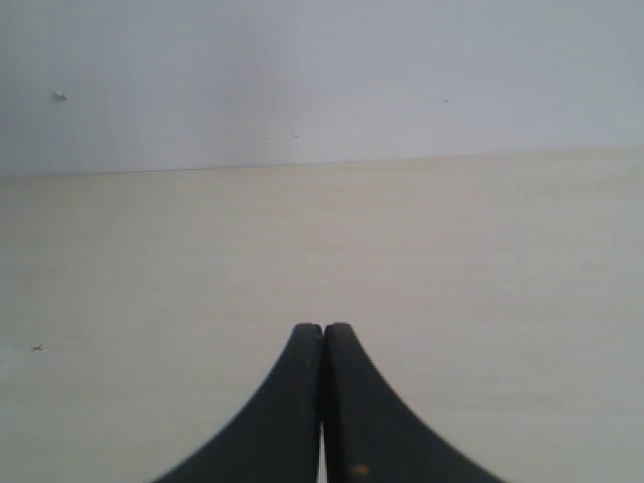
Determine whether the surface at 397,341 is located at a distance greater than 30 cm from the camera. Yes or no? yes
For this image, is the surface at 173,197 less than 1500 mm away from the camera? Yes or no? yes
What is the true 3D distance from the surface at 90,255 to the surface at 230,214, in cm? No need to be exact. 17
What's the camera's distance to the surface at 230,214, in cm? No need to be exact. 65
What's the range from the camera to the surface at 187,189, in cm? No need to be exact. 73
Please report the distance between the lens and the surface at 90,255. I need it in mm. 593
